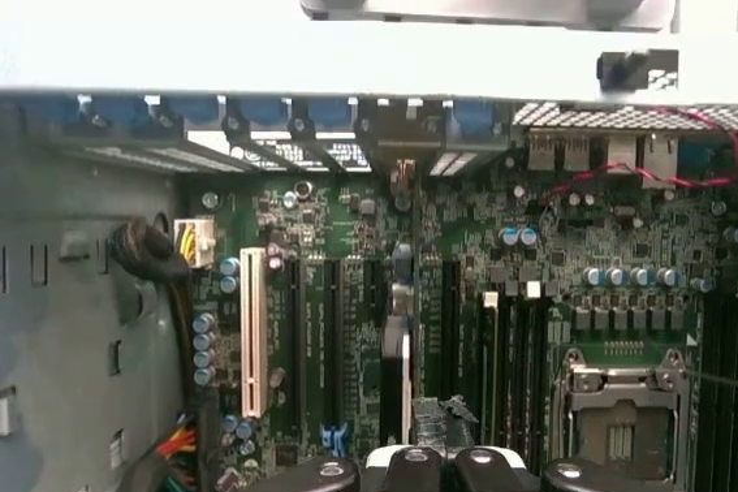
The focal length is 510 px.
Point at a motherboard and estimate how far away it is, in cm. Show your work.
Position in the image: (551, 305)
Endpoints: (197, 316), (703, 309)
Span in the image = sqrt((703 - 197)^2 + (316 - 309)^2) = 506 px
Actual span ≈ 27.0 cm
Distance = focal length * actual span / span in the image = 510 * 27.0 / 506 = 27.2 cm
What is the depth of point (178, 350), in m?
0.268
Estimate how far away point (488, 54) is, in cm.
11.8
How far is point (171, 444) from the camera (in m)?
0.232
